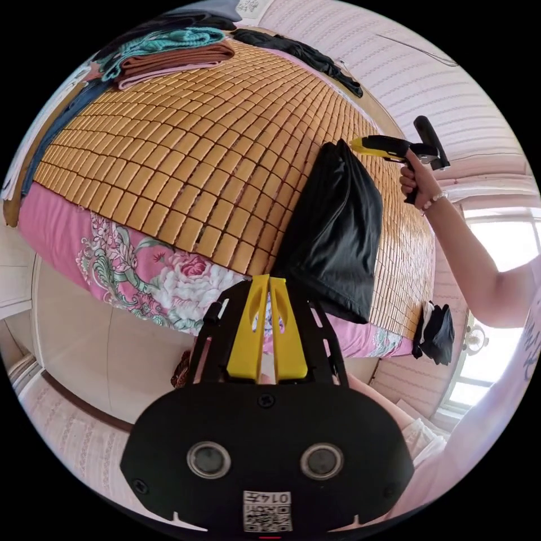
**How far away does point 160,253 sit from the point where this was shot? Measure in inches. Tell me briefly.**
Measured from the camera, point 160,253 is 6.7in away.

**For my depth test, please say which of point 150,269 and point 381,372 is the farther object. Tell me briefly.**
From the camera's viewpoint, the farther of point 150,269 and point 381,372 is point 381,372.

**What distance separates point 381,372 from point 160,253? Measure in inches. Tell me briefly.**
A string stretched from point 381,372 to point 160,253 would measure 91.4in.

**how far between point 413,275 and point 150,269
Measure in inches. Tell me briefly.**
The Euclidean distance from point 413,275 to point 150,269 measures 35.5in.

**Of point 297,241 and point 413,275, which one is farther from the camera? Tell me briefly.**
Between point 413,275 and point 297,241, the more distant from the lens is point 413,275.

